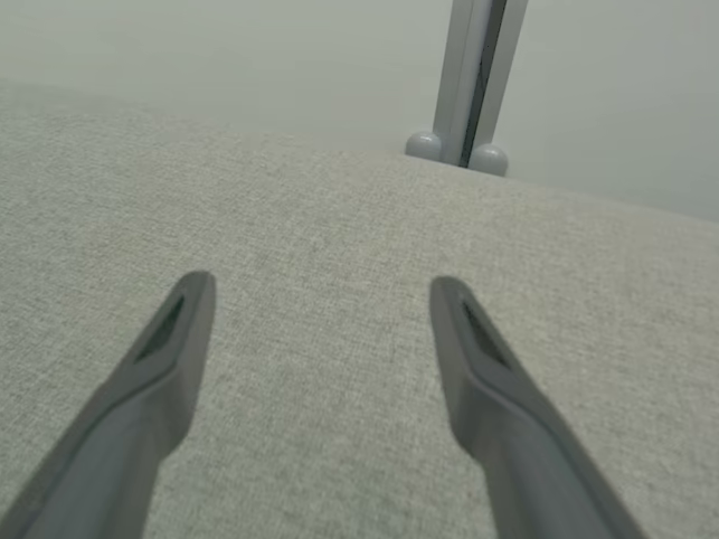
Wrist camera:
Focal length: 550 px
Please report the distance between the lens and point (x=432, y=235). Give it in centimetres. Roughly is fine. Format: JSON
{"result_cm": 24}
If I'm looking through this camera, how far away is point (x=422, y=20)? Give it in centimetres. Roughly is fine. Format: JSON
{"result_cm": 52}
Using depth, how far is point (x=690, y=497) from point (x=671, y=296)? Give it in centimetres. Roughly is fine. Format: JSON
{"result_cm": 9}
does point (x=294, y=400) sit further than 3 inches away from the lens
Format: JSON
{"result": true}
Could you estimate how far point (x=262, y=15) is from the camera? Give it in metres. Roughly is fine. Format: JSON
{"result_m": 0.57}
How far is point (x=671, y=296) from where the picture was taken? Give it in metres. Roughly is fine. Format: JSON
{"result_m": 0.22}
